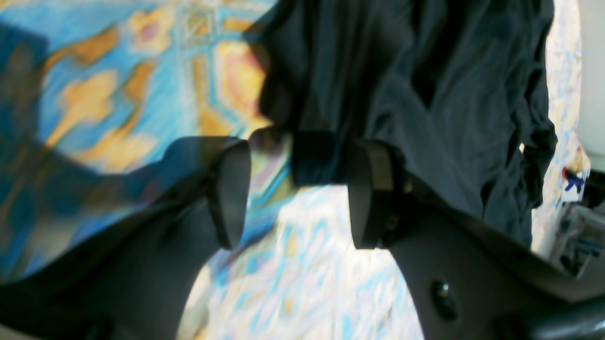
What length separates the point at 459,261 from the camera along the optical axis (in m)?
0.064

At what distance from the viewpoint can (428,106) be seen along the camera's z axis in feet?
0.609

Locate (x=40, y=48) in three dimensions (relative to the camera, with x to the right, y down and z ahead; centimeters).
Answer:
(-7.5, -3.5, 7.0)

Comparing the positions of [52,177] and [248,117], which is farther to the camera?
[248,117]

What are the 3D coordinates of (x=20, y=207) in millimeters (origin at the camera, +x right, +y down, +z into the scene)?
(-85, 10, 75)

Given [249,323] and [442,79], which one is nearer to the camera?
[249,323]

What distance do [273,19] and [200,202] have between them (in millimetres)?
81

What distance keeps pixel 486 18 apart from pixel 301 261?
0.239m

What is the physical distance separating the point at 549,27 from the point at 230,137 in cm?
40.6

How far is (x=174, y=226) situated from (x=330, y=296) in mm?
130

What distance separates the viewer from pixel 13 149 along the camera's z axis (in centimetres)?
7.1

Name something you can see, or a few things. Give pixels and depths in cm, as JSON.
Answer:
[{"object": "table", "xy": [307, 264], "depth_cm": 14.9}, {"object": "t-shirt", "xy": [426, 94], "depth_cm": 18.2}]

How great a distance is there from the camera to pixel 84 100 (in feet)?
0.257

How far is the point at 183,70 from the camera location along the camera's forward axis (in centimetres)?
9.2

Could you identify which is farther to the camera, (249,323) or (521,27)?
(521,27)

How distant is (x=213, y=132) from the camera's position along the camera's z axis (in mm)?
103

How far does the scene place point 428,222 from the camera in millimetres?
73

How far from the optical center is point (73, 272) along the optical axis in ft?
0.165
